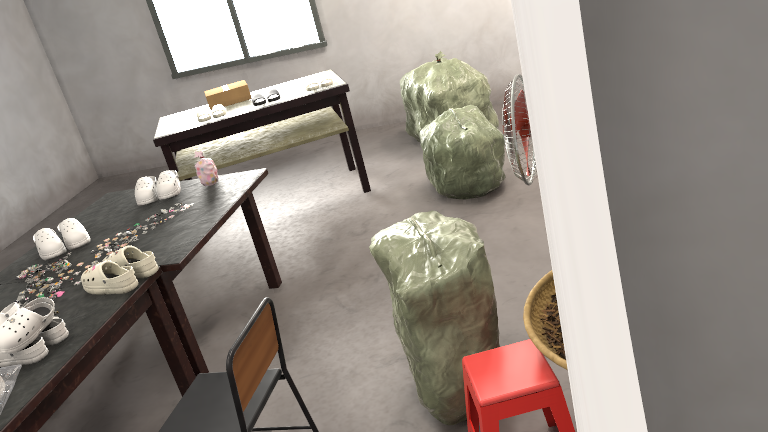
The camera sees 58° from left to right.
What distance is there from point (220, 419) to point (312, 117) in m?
3.575

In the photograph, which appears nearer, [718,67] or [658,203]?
[718,67]

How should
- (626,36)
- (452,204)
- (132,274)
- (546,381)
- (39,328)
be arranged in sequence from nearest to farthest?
(626,36) < (546,381) < (39,328) < (132,274) < (452,204)

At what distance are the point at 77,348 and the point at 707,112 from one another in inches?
93.80

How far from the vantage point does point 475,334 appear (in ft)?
8.980

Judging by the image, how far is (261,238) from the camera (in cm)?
432.9

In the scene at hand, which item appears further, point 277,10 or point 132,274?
point 277,10

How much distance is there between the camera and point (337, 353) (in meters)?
3.636

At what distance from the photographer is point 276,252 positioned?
498.9cm

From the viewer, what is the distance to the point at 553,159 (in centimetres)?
6.6

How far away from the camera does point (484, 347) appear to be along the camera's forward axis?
9.075 feet

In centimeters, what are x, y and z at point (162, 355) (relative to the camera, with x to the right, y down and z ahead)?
(-128.3, 80.8, 403.6)

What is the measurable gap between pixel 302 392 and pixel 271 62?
4582 mm

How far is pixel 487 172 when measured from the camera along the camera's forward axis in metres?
4.897

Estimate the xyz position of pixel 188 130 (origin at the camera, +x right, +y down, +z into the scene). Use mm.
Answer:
(-1438, -629, 5124)

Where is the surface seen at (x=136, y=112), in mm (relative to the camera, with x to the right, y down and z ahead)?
(-2718, -1137, 7650)

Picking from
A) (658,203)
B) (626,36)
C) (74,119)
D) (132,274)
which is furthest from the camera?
(74,119)

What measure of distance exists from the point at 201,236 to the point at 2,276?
1084mm

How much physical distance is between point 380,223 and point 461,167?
705 mm

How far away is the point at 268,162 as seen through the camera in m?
7.065

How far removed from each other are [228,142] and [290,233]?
1.025m

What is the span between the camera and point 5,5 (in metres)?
7.011
